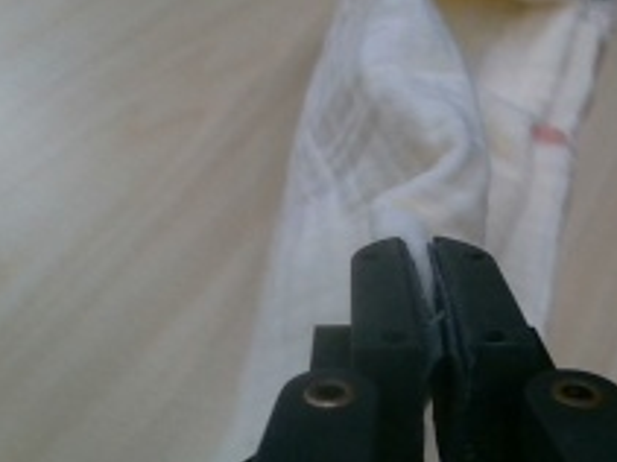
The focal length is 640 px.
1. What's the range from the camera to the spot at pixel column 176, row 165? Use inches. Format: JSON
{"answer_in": 8.3}
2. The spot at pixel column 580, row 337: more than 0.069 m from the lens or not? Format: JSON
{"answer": true}
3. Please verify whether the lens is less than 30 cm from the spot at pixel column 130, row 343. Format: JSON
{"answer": true}
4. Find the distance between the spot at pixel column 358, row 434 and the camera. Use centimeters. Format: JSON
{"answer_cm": 6.3}
